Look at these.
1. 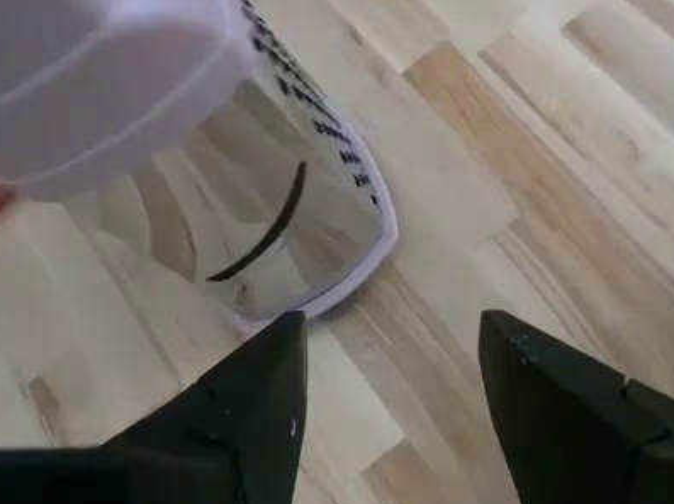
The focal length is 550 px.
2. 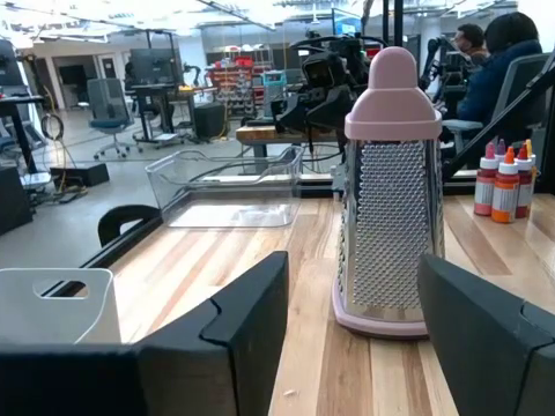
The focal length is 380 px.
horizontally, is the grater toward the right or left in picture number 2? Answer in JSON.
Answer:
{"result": "right"}
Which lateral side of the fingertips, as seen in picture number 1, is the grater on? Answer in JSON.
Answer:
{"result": "left"}
